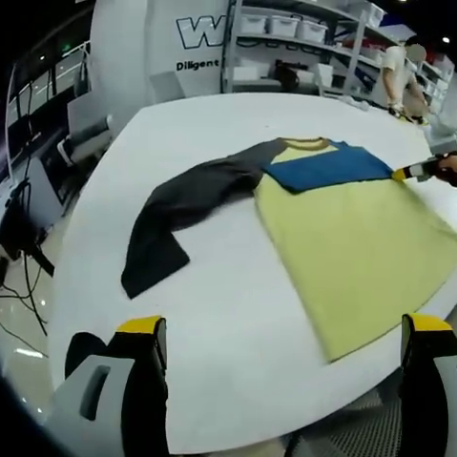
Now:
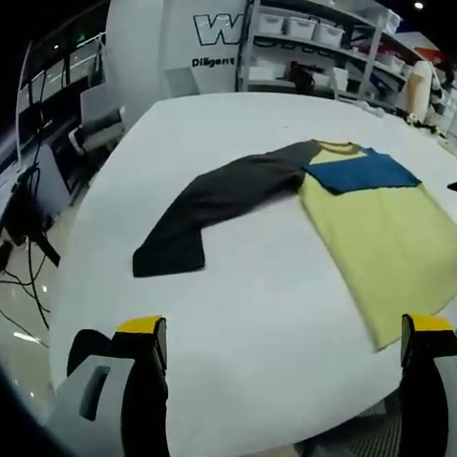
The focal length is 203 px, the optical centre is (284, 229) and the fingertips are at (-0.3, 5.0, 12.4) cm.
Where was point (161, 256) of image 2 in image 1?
[143, 263]
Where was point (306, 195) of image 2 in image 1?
[261, 196]
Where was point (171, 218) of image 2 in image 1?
[144, 227]
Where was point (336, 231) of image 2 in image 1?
[291, 232]
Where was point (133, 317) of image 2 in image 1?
[132, 317]
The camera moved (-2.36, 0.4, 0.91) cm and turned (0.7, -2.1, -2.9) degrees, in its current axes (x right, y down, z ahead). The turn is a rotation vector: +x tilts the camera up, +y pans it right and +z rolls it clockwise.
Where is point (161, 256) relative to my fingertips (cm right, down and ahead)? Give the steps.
Same point in image 1: (143, 263)
Lens distortion: too large to triangulate
Depth by eye ≈ 20.0 cm
Right of the camera ≈ -13.9 cm
Down from the camera ≈ 3.1 cm
From the fingertips = (right, down, depth) − fingertips = (-13.9, 3.1, 20.0) − (-0.3, 5.0, 12.4) = (-13.6, -1.9, 7.6) cm
Is that point where the fingertips would close? no
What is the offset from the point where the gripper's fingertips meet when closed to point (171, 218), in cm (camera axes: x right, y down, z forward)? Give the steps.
Same point in image 1: (144, 227)
Lens distortion: noticeable, but triangulation still works here
Corrected for the turn = (144, 227) rotated by (-0.7, 2.1, 2.9) degrees = (155, 223)
Parallax in x = 155 − 171 = -16 px
Pixels from centre = 155 − 284 = -129 px
Depth = (focal length × move right − pixels from centre × move ahead) ÷ parallax = (203 × (-2.36) − (-129) × 0.91) ÷ (-16) = (-479.08 − (-117.39)) ÷ (-16) = -361.69 ÷ (-16) = 22.6 cm
Right of the camera ≈ -14.1 cm
Down from the camera ≈ -1.3 cm
From the fingertips = (right, down, depth) − fingertips = (-14.1, -1.3, 22.6) − (-0.3, 5.0, 12.4) = (-13.8, -6.3, 10.2) cm
Is that point where the fingertips would close? no
